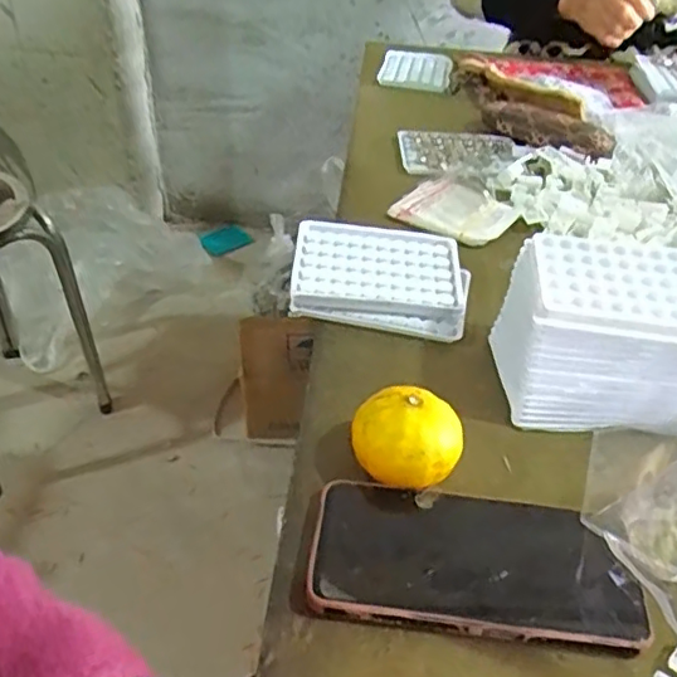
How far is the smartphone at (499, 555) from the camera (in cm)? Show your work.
Opposite edges: (311, 546), (643, 592)
True size parallel to the image plane: about 17.2 cm
Size in the image = sqrt((643 - 311)^2 + (592 - 546)^2) = 335 px
Focal length: about 710 px
Distance from the camera = focal length * true size / size in the image = 710 * 17.2 / 335 = 36.5 cm
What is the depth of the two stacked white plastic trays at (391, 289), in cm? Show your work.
Opposite edges: (291, 268), (468, 294)
True size parallel to the image plane: about 13.7 cm
Size in the image = sqrt((468 - 291)^2 + (294 - 268)^2) = 179 px
Distance from the camera = focal length * true size / size in the image = 710 * 13.7 / 179 = 54.3 cm
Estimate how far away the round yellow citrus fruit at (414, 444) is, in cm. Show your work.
Opposite edges: (350, 436), (464, 436)
True size parallel to the image plane: about 6.6 cm
Size in the image = 464 - 350 = 114 px
Distance from the camera = focal length * true size / size in the image = 710 * 6.6 / 114 = 41.1 cm
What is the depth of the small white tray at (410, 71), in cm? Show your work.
Opposite edges: (381, 65), (451, 74)
True size parallel to the image plane: about 9.2 cm
Size in the image = sqrt((451 - 381)^2 + (74 - 65)^2) = 71 px
Distance from the camera = focal length * true size / size in the image = 710 * 9.2 / 71 = 92.0 cm
